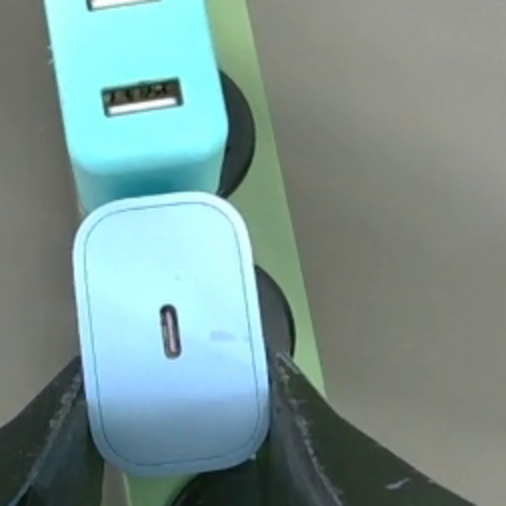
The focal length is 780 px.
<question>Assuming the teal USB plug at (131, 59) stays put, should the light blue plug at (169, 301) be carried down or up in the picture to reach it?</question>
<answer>Up</answer>
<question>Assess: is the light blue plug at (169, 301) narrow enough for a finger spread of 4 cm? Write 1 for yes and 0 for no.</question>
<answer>1</answer>
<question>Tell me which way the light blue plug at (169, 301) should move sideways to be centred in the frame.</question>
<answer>Right</answer>
